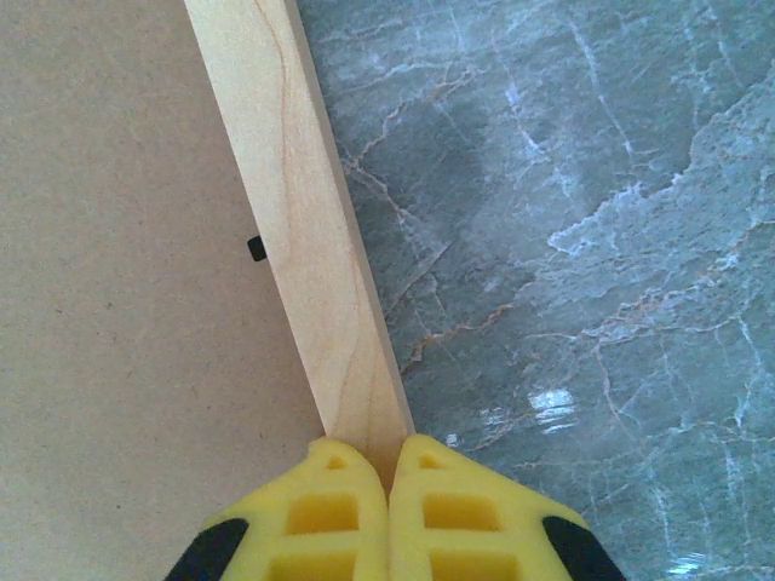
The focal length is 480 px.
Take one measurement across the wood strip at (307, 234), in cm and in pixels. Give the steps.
True span ≈ 1.6 cm
Opposite edges: (267, 248), (355, 219)
Span in pixels = √((355 − 267)² + (248 − 219)²) = 93 px
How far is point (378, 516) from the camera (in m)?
0.064
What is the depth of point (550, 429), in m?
0.105
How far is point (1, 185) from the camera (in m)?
0.095
